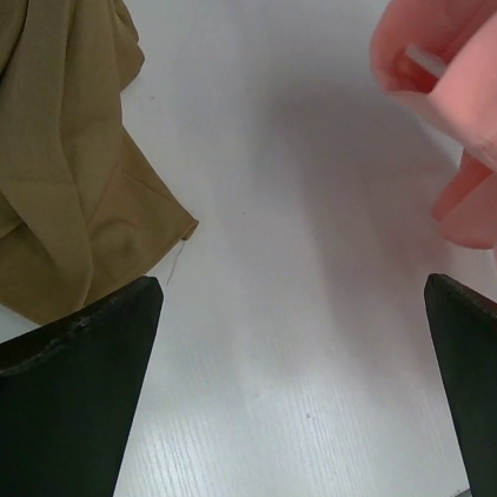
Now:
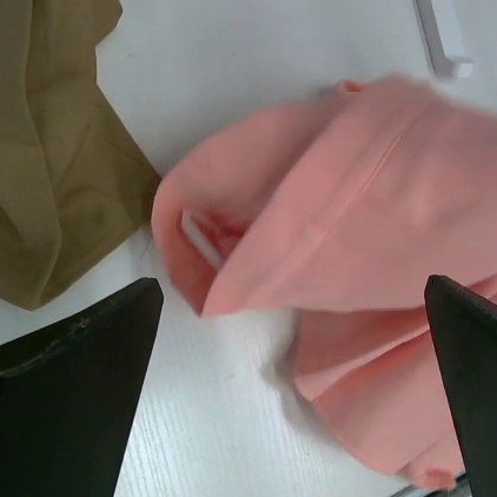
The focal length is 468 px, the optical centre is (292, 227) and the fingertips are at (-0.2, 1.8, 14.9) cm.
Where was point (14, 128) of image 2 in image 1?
[51, 169]
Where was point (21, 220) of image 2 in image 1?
[57, 252]
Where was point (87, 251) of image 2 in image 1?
[117, 279]
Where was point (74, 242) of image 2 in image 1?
[105, 270]
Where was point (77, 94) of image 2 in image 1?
[105, 136]
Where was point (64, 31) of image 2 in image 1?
[92, 81]
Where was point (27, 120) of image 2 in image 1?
[62, 162]
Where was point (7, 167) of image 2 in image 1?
[45, 204]
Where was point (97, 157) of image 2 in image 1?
[124, 192]
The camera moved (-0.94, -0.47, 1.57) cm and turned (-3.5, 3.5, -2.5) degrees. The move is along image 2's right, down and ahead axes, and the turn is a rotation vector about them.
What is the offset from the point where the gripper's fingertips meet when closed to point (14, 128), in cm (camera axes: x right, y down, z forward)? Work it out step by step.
Same point in image 1: (51, 169)
Lens distortion: small
Without the rotation = (51, 169) rotated by (3.5, -3.5, 2.5) degrees = (14, 126)
Disparity in y = 126 - 128 = -2 px, too small to triangulate
Estimated depth: about 23.4 cm
Right of the camera = (x - centre x) * depth / focal length = (14 - 292) * 23.4 / 468 = -13.9 cm
Down from the camera = (y - centre y) * depth / focal length = (128 - 227) * 23.4 / 468 = -5.0 cm
Offset = (right, down, depth) - fingertips = (-13.9, -5.0, 23.4) - (-0.2, 1.8, 14.9) = (-13.7, -6.8, 8.5) cm
Would closing now pinch that exact spot? no
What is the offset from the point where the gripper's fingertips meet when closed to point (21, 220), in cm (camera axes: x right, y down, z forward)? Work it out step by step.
Same point in image 1: (57, 252)
Lens distortion: small
Without the rotation = (57, 252) rotated by (3.5, -3.5, 2.5) degrees = (20, 213)
Disparity in y = 213 - 220 = -7 px, too small to triangulate
Estimated depth: about 26.4 cm
Right of the camera = (x - centre x) * depth / focal length = (21 - 292) * 26.4 / 468 = -15.3 cm
Down from the camera = (y - centre y) * depth / focal length = (220 - 227) * 26.4 / 468 = -0.4 cm
Offset = (right, down, depth) - fingertips = (-15.3, -0.4, 26.4) - (-0.2, 1.8, 14.9) = (-15.1, -2.2, 11.5) cm
Would closing now pinch that exact spot? no
